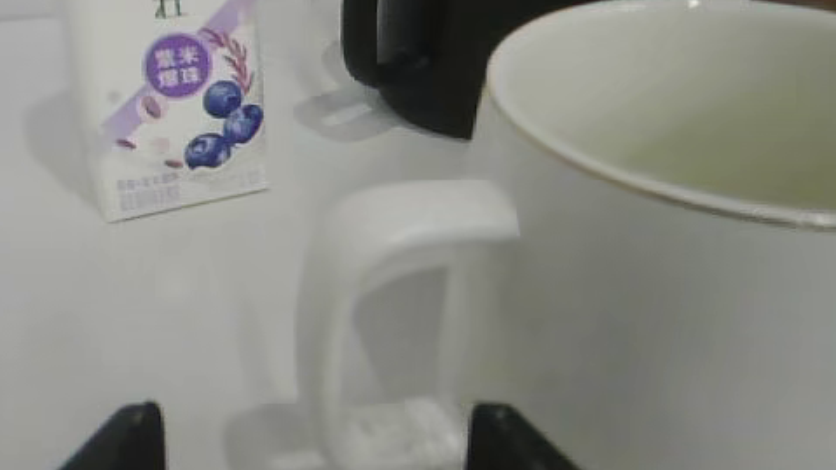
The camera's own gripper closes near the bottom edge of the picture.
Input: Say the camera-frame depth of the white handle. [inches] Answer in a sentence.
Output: I'd say 5.0 inches.
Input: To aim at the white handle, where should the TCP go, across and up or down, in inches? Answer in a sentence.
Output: It needs 0.5 inches to the right and 1.1 inches up.
